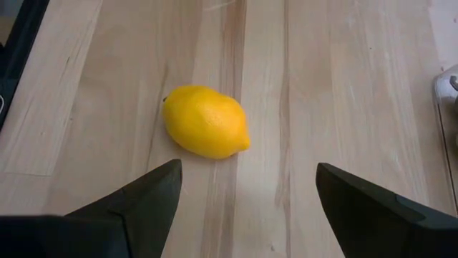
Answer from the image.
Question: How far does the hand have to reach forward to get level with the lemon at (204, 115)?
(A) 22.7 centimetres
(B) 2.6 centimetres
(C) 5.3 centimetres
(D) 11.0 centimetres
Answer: C

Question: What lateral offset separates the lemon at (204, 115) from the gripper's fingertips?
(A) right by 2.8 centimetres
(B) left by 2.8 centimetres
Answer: B

